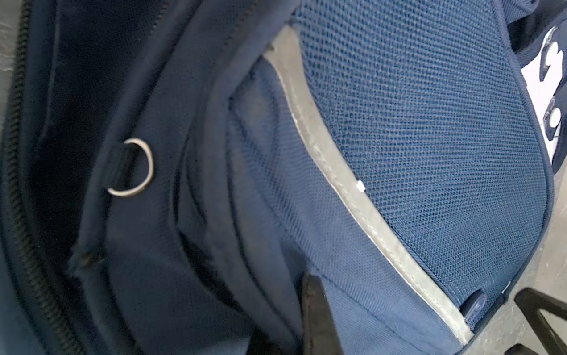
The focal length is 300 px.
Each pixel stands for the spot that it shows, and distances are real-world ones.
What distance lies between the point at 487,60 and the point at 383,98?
0.064 meters

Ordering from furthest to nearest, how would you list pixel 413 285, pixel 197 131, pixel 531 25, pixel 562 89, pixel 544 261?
pixel 544 261
pixel 562 89
pixel 531 25
pixel 413 285
pixel 197 131

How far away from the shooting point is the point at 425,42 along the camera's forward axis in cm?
9.5

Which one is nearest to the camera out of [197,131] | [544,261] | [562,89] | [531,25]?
[197,131]

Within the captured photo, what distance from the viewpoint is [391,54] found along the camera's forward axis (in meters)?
0.089

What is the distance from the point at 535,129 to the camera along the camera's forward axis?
0.164 metres

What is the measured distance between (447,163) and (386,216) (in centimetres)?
3.9

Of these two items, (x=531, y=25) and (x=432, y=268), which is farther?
(x=531, y=25)

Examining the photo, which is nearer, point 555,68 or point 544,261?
point 555,68

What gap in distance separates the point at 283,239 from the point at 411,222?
2.45 inches

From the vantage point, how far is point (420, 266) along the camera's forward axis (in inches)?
5.40

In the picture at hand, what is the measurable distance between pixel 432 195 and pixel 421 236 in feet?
0.056

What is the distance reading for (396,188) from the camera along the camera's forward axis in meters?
0.112

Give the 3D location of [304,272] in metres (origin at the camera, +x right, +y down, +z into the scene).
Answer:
(0.007, 0.027, 0.098)

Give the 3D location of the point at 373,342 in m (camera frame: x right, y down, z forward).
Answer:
(0.038, 0.063, 0.134)

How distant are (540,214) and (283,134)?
8.12 inches

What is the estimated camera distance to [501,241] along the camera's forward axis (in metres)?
0.179

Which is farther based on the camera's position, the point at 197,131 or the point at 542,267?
the point at 542,267

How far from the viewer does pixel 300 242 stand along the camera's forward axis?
9.4 centimetres

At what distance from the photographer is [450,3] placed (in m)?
0.095

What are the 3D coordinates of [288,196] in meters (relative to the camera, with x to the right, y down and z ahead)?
(0.002, 0.004, 0.087)

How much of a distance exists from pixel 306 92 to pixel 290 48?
0.039 ft

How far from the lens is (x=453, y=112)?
0.384 ft
